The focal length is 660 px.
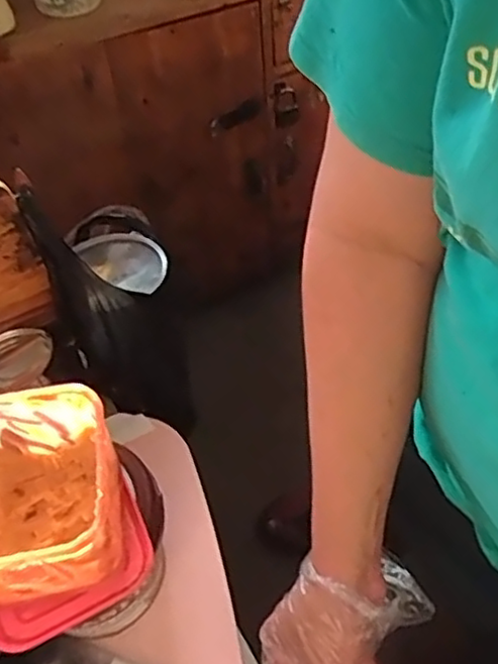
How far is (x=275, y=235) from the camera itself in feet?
5.270

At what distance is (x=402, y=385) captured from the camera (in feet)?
1.438

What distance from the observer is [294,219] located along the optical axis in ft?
5.273

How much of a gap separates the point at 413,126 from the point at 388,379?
0.590 ft

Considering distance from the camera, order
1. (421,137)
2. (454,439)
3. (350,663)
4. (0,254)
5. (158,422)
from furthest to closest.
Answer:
(158,422)
(0,254)
(350,663)
(454,439)
(421,137)

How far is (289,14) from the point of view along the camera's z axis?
114.5 centimetres

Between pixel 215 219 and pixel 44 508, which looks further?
pixel 215 219

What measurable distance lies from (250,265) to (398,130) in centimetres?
128.3

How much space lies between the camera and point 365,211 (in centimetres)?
39.2

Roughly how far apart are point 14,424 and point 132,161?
854 mm

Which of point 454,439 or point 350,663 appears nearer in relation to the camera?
point 454,439

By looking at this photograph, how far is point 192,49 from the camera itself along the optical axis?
43.42 inches

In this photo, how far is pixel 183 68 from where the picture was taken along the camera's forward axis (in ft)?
3.685

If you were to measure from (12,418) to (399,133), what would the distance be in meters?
0.299

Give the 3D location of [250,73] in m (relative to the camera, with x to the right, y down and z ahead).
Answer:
(0.002, -0.480, 1.194)

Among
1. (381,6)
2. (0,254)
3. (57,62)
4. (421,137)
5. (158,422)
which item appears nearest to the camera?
(381,6)

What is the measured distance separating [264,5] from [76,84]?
0.347 metres

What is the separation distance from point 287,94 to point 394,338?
97.0 cm

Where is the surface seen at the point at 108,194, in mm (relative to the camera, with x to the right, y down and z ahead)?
(-258, -256, 1228)

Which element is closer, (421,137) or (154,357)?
(421,137)

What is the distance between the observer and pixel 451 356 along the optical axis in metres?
0.374

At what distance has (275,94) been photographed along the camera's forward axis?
4.133ft

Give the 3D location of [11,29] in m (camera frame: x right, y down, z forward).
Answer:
(-0.378, -0.484, 1.055)
